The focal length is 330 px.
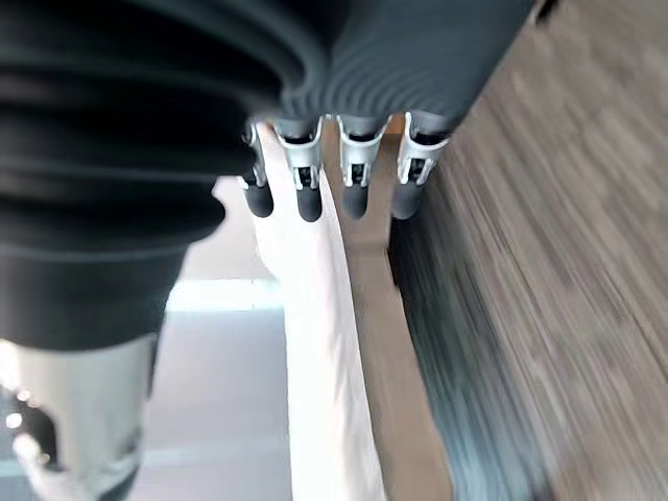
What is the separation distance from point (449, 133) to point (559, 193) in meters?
0.818

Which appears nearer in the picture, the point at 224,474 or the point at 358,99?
the point at 358,99

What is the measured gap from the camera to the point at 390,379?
0.861 m

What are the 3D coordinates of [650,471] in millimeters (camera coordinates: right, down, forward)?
(596, 367, 573)

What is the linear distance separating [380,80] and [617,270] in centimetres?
79.3

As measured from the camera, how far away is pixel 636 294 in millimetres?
603

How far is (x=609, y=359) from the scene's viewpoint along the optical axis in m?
0.648

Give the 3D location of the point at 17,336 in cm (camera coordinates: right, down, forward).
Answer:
(-6.4, 1.5, 7.0)

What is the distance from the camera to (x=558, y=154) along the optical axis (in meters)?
0.750

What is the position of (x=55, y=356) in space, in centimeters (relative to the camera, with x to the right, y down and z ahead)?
(-6.0, 2.0, 7.5)

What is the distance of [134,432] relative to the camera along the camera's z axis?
0.104 metres

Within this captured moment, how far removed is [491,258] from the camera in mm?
949

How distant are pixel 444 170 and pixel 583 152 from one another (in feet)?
1.572

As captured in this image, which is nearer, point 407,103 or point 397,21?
point 397,21

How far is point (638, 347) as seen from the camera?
59.9cm

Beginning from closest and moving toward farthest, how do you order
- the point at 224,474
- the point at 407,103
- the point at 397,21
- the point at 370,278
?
1. the point at 397,21
2. the point at 407,103
3. the point at 370,278
4. the point at 224,474

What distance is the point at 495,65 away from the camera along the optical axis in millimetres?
80

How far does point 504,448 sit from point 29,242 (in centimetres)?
114.0

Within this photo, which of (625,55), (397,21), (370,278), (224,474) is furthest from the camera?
(224,474)

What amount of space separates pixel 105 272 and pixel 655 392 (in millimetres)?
841

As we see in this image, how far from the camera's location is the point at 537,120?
0.802 meters

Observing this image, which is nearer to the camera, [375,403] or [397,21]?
[397,21]

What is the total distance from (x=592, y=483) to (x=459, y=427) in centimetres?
43.7
